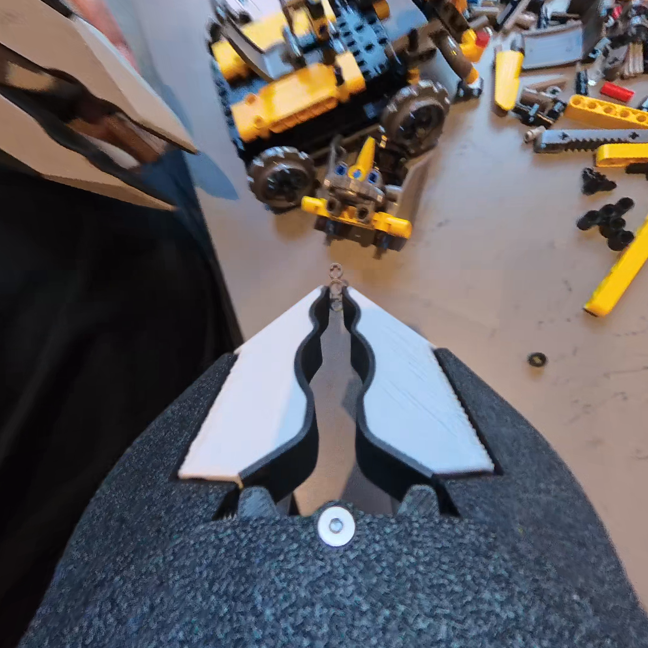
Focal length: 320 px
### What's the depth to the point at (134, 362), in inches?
8.4 in.

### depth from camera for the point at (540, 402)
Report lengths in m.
0.149 m.

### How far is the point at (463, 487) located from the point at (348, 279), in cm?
14.0 cm.

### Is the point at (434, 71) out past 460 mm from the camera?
No.

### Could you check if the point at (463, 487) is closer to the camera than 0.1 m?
Yes.

